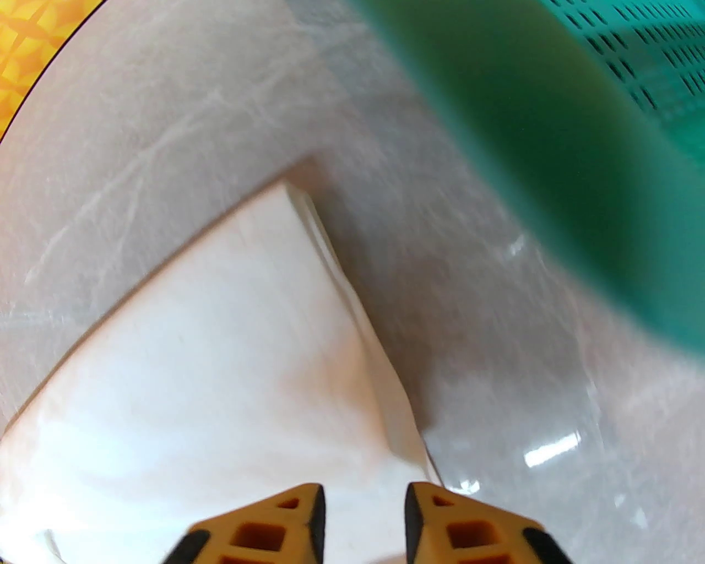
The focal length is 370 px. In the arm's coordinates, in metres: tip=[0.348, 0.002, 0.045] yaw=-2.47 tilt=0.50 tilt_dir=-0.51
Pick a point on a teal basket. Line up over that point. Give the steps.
Teal basket: pixel (574, 104)
Spot straight below the gripper: (381, 436)
Gap right in the image ≈ 0.077 m
Gap up in the image ≈ 0.120 m
Image right, in the arm's axes = (cos(yaw), sin(yaw)) = (cos(-2.47), sin(-2.47)) = (-0.783, -0.622)
Image up, in the arm's axes = (-sin(yaw), cos(yaw)) = (0.622, -0.783)
Move = gap right × image right + gap up × image up = 0.077 × (-0.783, -0.622) + 0.120 × (0.622, -0.783) = (0.014, -0.142) m
Goal = tip + move = (0.348, 0.002) + (0.014, -0.142) = (0.362, -0.140) m
Distance to move = √(0.014² + (-0.142)²) = 0.143 m
Lined up before moving (within 0.02 m)? 0.143 ≥ 0.02, so no
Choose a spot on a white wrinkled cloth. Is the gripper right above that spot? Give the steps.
White wrinkled cloth: pixel (243, 379)
Spot straight below the gripper: (381, 436)
Gap right in the image ≈ -0.053 m
Gap up in the image ≈ 0.018 m
Image right, in the arm's axes = (cos(yaw), sin(yaw)) = (cos(-2.47), sin(-2.47)) = (-0.783, -0.622)
Image up, in the arm's axes = (-sin(yaw), cos(yaw)) = (0.622, -0.783)
Move = gap right × image right + gap up × image up = -0.053 × (-0.783, -0.622) + 0.018 × (0.622, -0.783) = (0.053, 0.019) m
Goal = tip + move = (0.348, 0.002) + (0.053, 0.019) = (0.401, 0.021) m
Distance to move = √(0.053² + 0.019²) = 0.056 m
Lined up (within 0.02 m)? 0.056 ≥ 0.02, so no
